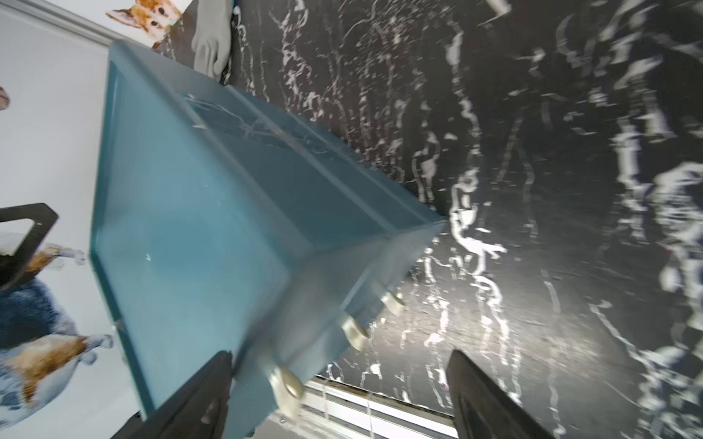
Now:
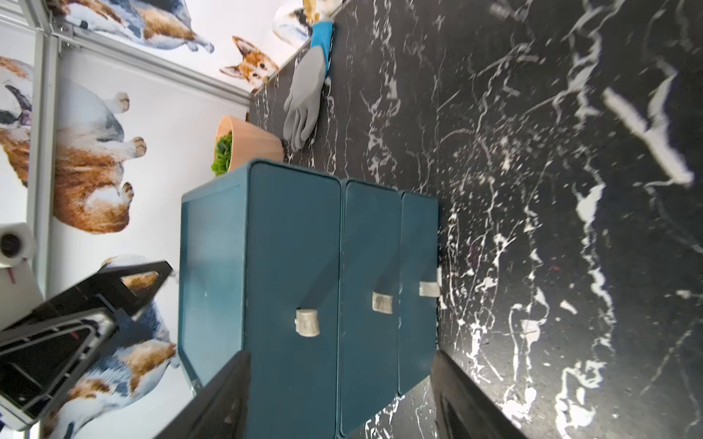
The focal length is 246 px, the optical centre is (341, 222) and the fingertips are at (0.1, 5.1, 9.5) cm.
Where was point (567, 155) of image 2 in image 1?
[436, 17]
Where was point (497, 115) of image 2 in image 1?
[385, 0]
